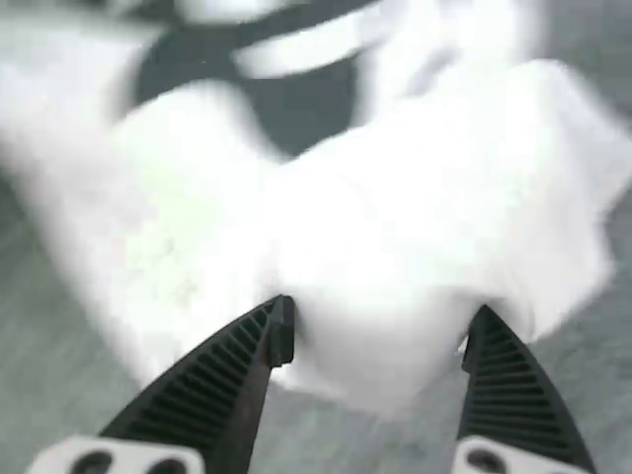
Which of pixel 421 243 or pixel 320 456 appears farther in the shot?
pixel 320 456

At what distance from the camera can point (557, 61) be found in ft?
0.423

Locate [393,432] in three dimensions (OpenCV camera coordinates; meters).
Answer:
(0.026, 0.075, 0.172)

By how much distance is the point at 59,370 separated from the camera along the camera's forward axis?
0.513 ft

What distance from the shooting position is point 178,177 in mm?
135

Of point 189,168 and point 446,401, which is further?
point 446,401

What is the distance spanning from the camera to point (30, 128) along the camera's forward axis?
0.421 ft

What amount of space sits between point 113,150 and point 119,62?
0.081 feet

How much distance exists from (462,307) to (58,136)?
127 millimetres

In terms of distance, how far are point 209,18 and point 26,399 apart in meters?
0.145

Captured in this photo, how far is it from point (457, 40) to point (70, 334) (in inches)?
6.07

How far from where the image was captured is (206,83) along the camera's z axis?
0.126 metres

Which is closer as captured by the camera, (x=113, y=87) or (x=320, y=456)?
(x=113, y=87)

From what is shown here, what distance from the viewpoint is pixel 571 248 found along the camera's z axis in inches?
5.44

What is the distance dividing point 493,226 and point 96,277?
0.413 ft

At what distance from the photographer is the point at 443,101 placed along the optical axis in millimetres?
131

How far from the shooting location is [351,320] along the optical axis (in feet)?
0.429

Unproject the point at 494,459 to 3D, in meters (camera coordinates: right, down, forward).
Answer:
(0.027, 0.036, 0.072)

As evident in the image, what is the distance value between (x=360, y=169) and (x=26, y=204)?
10.2 cm

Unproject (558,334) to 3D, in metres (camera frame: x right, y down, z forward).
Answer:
(0.084, 0.035, 0.161)

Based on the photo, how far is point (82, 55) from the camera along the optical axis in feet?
0.401
